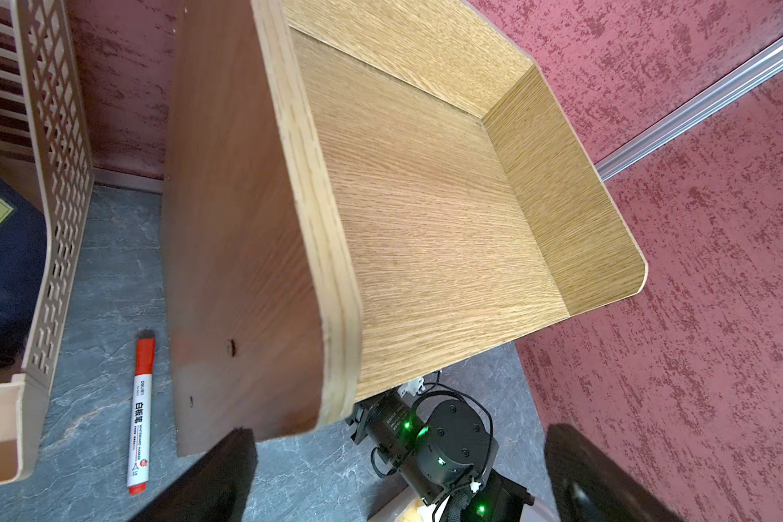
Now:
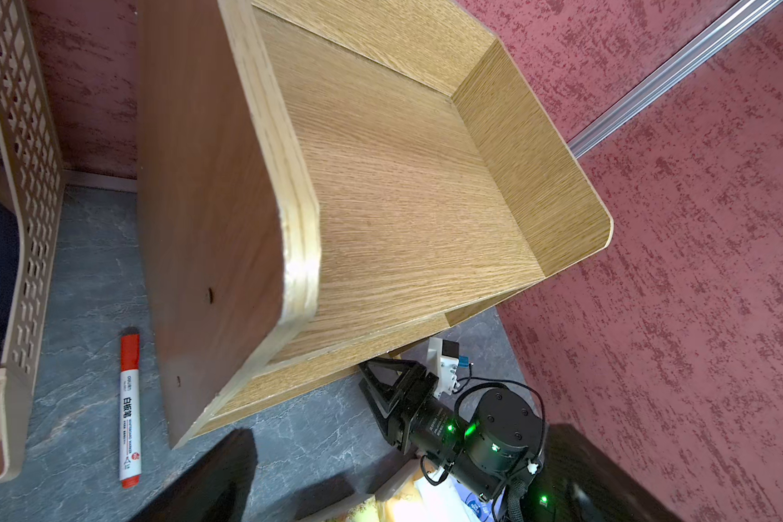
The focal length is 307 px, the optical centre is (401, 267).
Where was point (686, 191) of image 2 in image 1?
[720, 225]
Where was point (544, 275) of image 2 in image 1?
[568, 314]
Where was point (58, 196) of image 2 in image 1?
[86, 195]
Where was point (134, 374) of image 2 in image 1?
[147, 378]
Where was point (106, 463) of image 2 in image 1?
[114, 467]
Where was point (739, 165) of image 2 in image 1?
[780, 203]
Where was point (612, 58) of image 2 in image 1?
[650, 83]
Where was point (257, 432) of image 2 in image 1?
[263, 444]
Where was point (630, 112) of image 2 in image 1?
[664, 138]
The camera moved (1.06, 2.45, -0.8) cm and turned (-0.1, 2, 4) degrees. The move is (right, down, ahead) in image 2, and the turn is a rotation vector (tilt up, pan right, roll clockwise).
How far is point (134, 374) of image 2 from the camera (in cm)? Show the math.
Same point in image 1: (147, 378)
Lens distortion: small
With the camera's turn undone = (147, 378) rotated by (0.1, -2, -4) degrees = (137, 399)
Shift in y = 399 - 374 = 25 px
Pixels from centre = 399 - 267 = 132 px
Depth = (focal length * move down - pixels from centre * move ahead) / shift = (307 * 2.45 - 132 * (-0.8)) / 25 = (752.15 - (-105.6)) / 25 = 857.75 / 25 = 34.3 cm
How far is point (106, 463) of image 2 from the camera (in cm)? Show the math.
Same point in image 1: (114, 467)
Lens distortion: small, but non-square pixels can throw off triangulation
Depth: about 30.6 cm
